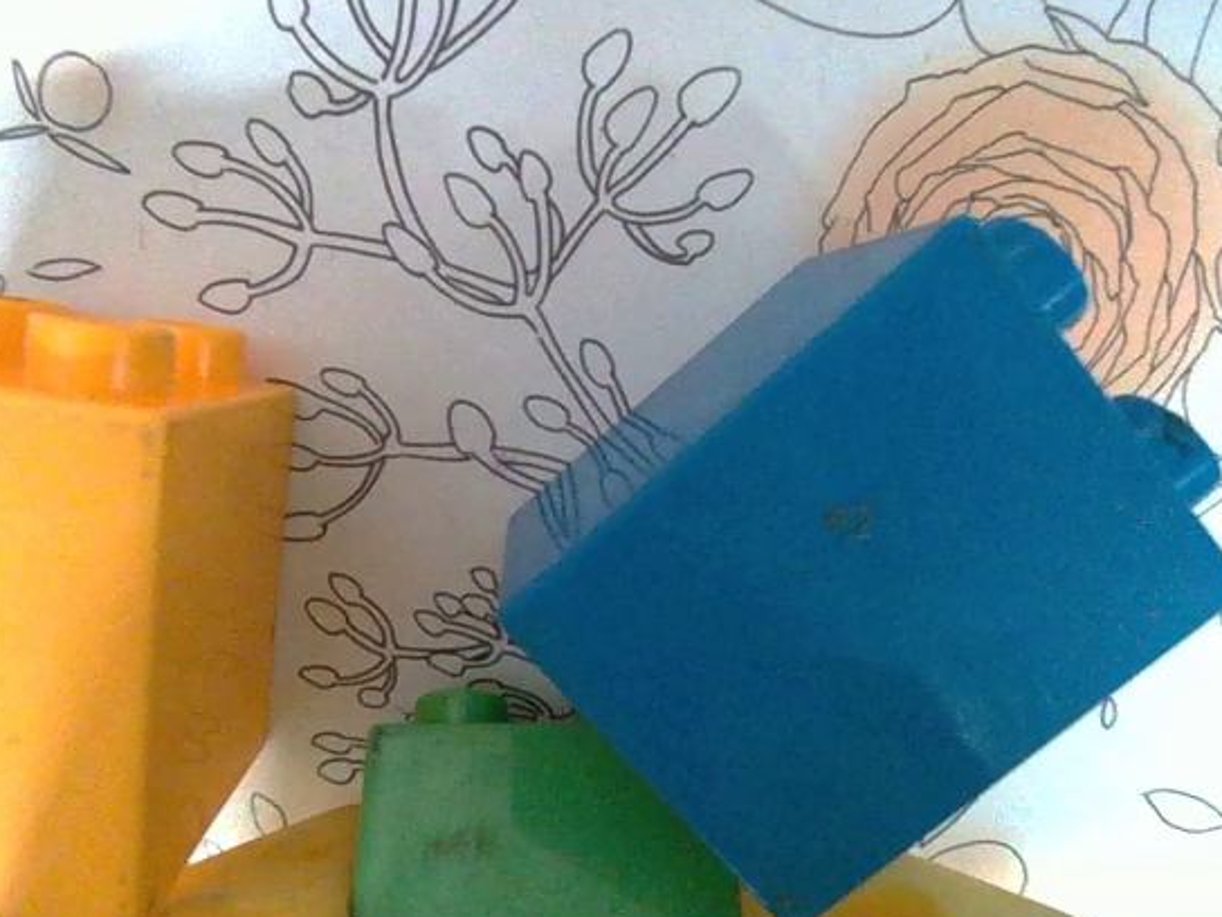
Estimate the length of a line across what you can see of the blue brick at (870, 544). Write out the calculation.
Physical span ~ 3.8 cm
Endpoints: (613, 743), (1090, 376)
Apparent span = sqrt((1090 - 613)**2 + (743 - 376)**2) = 602 px
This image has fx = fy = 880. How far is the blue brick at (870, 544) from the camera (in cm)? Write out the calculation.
Depth = focal length * physical span / apparent span = 880 * 3.8 / 602 = 5.6 cm
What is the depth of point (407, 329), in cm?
8.4
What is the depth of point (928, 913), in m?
0.067
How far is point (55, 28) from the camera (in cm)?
7.9
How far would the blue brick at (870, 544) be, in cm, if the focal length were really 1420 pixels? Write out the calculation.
Depth = focal length * physical span / apparent span = 1420 * 3.8 / 602 = 9.0 cm
